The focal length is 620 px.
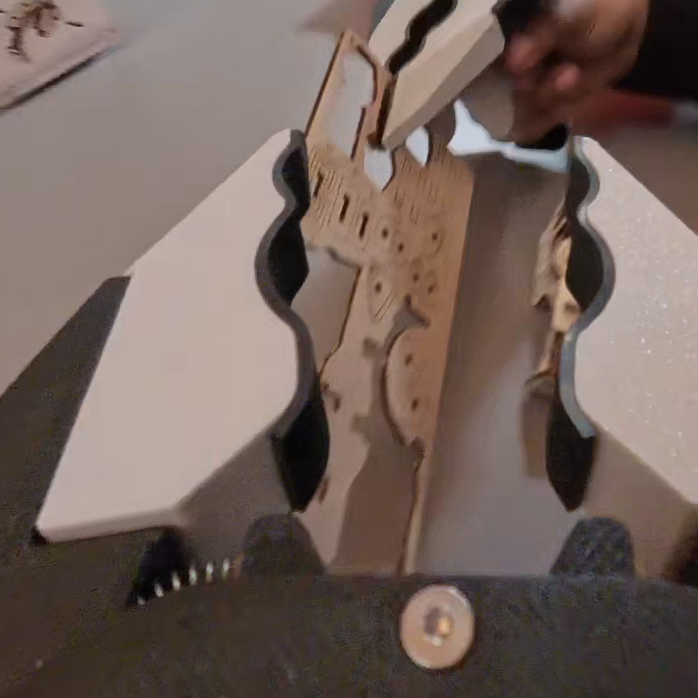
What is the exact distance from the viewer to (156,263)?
0.099 m

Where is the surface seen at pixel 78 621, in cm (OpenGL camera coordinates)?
(-2.2, -2.2, -6.5)

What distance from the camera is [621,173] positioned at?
0.106 meters

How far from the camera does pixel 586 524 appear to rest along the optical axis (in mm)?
64

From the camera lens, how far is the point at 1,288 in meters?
0.271

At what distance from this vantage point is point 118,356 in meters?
0.087

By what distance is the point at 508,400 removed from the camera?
0.249 meters

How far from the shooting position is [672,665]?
0.052m

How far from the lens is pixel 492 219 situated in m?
0.307

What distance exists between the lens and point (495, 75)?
23.5cm
